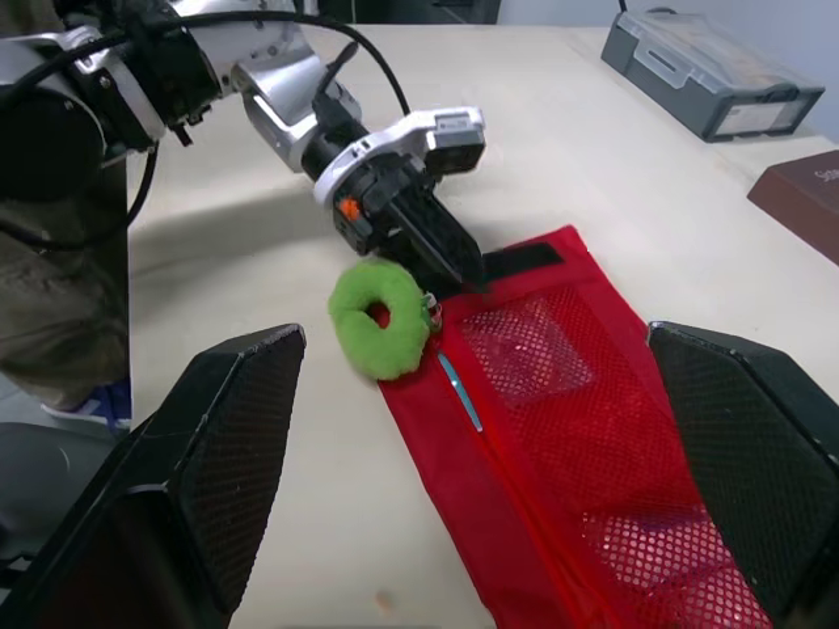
Operator: Is a leftward move in the image the correct choice for getting from the red pouch at column 566, row 498 to the green fuzzy ball at column 383, row 353?
Robot: yes
Operator: If you scanned the image starting at its right edge, which would you reach last, the green fuzzy ball at column 383, row 353 or the red pouch at column 566, row 498?
Robot: the green fuzzy ball
